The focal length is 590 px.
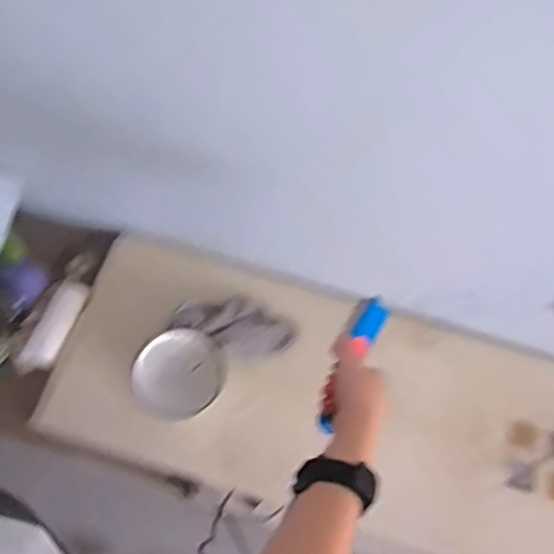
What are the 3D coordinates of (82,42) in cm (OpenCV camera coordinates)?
(-41.3, -49.9, 122.4)

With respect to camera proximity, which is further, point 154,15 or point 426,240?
point 154,15

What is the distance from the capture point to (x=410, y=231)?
1.01 metres

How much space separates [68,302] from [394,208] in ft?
1.90

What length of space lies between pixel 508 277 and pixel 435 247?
0.12m

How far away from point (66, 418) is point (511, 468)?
67.9 centimetres

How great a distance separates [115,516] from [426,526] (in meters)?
0.56

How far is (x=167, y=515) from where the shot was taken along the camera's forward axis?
1.13m

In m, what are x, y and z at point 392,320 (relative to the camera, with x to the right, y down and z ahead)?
(0.191, 0.071, 0.994)

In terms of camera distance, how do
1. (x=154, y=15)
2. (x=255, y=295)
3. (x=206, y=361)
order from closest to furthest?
(x=206, y=361) < (x=255, y=295) < (x=154, y=15)

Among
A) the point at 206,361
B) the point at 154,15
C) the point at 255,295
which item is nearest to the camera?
the point at 206,361

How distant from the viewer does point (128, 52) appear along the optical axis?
1.31 m

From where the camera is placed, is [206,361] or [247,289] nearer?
[206,361]

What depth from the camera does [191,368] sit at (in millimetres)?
900

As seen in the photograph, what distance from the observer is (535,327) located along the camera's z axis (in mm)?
941

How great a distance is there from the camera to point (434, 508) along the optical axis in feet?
3.04

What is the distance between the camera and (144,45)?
132.1cm

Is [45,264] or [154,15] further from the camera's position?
[154,15]

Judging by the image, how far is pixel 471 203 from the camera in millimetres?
1000

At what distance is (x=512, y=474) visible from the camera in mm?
921

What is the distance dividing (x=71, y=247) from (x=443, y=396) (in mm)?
673

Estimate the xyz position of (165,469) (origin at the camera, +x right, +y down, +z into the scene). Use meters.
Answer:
(-0.183, 0.312, 0.976)

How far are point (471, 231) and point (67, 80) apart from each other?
2.985 feet
